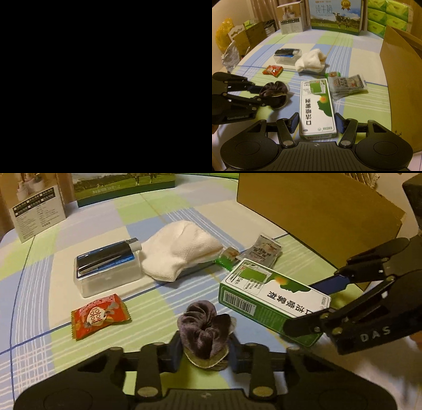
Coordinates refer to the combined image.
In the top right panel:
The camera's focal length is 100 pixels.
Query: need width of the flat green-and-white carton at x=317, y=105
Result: 5cm
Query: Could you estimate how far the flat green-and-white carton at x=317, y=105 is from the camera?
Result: 15cm
